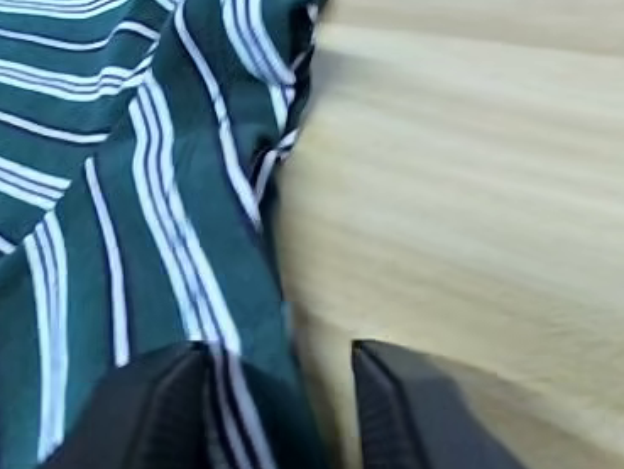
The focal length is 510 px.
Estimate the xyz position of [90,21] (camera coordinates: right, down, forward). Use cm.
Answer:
(-8.3, -7.9, 20.1)

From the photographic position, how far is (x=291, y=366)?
0.324 feet

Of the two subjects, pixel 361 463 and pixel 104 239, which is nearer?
pixel 361 463

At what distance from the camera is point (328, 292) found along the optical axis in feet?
0.394

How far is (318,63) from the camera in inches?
6.47

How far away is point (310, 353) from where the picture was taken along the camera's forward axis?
112 mm

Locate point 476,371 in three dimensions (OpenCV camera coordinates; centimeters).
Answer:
(3.3, 2.7, 10.2)

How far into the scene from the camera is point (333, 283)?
12.1 cm

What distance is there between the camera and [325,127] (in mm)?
149

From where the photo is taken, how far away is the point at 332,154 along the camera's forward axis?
144 millimetres

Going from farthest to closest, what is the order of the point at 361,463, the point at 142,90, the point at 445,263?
the point at 142,90 → the point at 445,263 → the point at 361,463

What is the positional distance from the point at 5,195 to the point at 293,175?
93 mm

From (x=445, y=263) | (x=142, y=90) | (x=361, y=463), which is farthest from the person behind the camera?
(x=142, y=90)

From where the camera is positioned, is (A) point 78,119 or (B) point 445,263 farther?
(A) point 78,119

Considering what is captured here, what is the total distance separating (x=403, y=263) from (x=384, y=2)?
94 millimetres

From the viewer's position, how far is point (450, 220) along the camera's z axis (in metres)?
0.122

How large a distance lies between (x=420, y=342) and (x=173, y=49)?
4.20 inches

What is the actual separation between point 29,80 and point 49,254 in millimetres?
92

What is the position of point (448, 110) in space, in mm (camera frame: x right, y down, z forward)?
(35, -31, 141)

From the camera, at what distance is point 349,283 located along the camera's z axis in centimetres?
12.0

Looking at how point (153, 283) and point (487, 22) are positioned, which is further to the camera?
point (487, 22)

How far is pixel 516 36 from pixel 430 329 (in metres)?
0.089

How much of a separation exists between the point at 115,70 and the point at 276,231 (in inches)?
3.57
